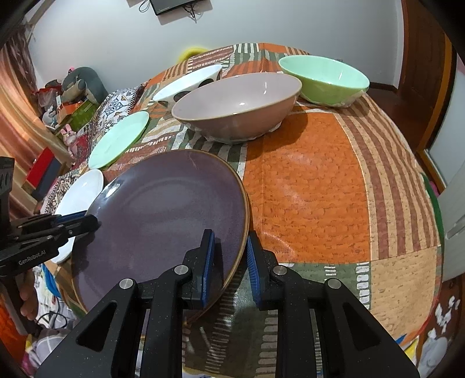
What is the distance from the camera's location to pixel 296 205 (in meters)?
0.133

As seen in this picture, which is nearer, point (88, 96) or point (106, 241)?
point (106, 241)

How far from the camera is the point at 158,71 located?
3.925 feet

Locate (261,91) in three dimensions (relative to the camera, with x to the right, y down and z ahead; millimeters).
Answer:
(47, -139, 215)

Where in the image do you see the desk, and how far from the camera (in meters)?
(319, 189), 0.135 meters

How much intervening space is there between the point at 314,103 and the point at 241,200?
0.615ft

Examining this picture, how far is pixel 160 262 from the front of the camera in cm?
13.1

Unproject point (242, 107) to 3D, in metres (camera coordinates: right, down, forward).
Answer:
(0.022, -0.122, 0.235)

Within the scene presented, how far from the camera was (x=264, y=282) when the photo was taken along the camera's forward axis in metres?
0.072

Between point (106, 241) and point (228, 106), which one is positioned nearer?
point (106, 241)

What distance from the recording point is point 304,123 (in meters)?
0.185

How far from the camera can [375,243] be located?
0.342 ft

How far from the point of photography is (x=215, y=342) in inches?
3.43

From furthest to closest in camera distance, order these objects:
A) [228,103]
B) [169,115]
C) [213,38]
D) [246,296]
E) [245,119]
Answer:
[213,38]
[169,115]
[228,103]
[245,119]
[246,296]

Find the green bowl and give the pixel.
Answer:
(324, 80)

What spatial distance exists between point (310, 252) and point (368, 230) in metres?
0.057

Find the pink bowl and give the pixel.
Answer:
[237,108]

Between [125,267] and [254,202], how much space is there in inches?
5.13

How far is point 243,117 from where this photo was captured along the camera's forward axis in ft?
0.464

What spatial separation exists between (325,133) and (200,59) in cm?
68.7
